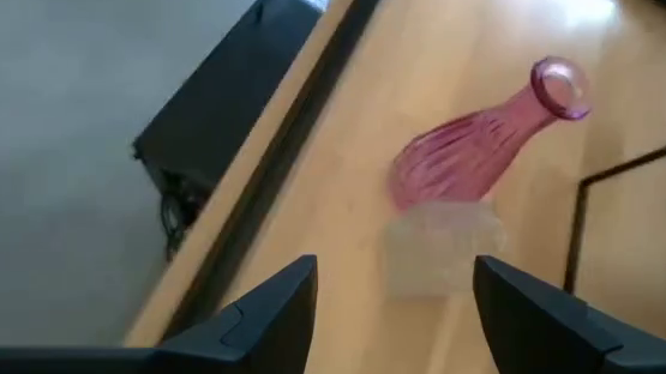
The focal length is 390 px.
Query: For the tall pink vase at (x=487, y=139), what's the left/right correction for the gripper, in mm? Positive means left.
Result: -62
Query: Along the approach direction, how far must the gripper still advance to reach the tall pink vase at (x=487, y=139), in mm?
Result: 121
